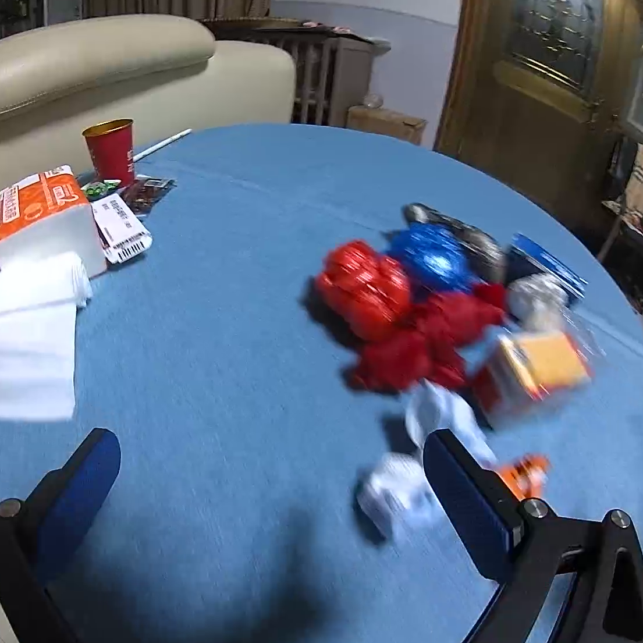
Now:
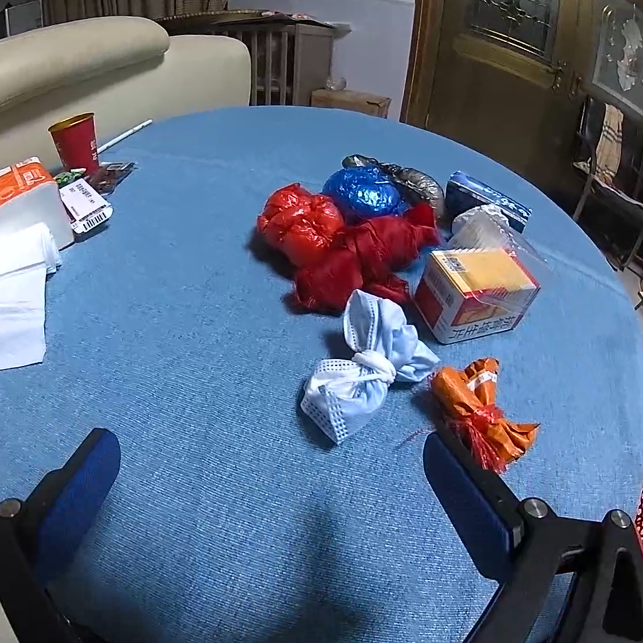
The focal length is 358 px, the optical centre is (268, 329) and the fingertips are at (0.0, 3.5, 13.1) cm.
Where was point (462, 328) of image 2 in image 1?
[516, 416]
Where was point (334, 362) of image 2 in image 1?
[397, 460]
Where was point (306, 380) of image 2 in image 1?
[366, 475]
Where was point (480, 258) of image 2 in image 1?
[544, 346]
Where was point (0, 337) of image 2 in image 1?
[23, 382]
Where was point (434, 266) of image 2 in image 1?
[501, 355]
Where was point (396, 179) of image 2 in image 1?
[460, 240]
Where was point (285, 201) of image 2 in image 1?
[350, 260]
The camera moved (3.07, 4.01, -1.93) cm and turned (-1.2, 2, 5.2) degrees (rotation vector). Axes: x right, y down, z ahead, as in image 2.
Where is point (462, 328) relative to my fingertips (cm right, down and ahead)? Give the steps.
Match in image 1: (516, 416)
Lens distortion: too large to triangulate
Depth ≈ 21.3 cm
Right of the camera ≈ 12.9 cm
Down from the camera ≈ 0.0 cm
Offset = (right, down, depth) - fingertips = (12.9, 0.0, 21.3) - (0.0, 3.5, 13.1) = (12.9, -3.5, 8.2) cm
Between the fingers? no
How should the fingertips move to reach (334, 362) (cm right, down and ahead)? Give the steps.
Match in image 1: (397, 460)
Lens distortion: too large to triangulate
Depth ≈ 18.8 cm
Right of the camera = (x - centre x) * depth / focal length = (334 - 268) * 18.8 / 358 = 3.5 cm
Down from the camera = (y - centre y) * depth / focal length = (362 - 329) * 18.8 / 358 = 1.7 cm
Offset = (right, down, depth) - fingertips = (3.5, 1.7, 18.8) - (0.0, 3.5, 13.1) = (3.5, -1.8, 5.7) cm
Between the fingers? no
